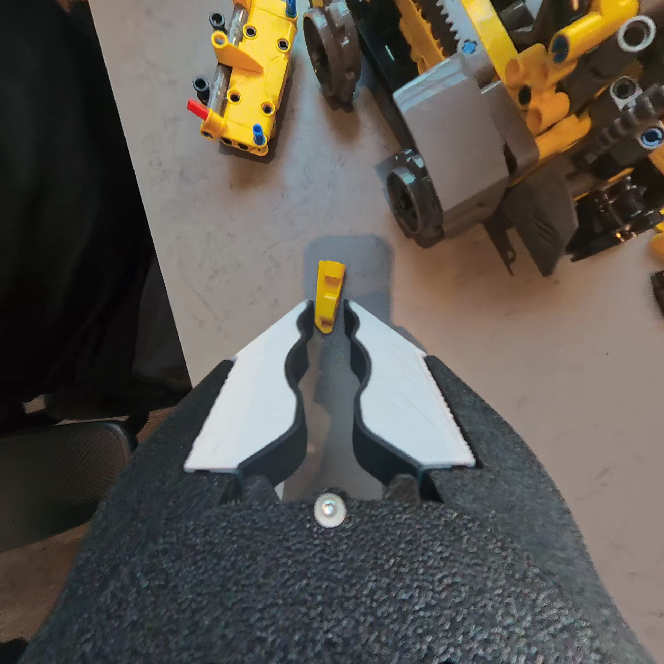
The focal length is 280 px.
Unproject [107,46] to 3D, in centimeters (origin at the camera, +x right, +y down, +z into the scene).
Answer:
(-13.3, -16.9, 16.5)

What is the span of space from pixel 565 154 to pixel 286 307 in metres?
0.134

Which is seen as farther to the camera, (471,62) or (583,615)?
(471,62)

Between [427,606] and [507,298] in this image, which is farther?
[507,298]

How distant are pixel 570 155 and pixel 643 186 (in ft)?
0.086

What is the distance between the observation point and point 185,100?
161 mm

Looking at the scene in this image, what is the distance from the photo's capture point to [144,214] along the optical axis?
0.256 meters

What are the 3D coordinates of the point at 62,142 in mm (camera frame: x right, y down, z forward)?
(-199, -140, 206)

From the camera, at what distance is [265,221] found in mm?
159

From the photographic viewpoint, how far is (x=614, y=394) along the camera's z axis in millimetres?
142

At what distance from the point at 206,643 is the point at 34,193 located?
0.921 ft

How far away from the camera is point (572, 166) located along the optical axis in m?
0.098

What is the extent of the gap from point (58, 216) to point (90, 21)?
192 millimetres

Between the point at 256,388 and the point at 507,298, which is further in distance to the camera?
the point at 507,298

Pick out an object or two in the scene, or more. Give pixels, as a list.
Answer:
- grey table (449, 359)

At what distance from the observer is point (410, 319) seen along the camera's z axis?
152 mm

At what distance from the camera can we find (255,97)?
0.452 ft

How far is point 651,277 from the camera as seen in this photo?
13.7cm
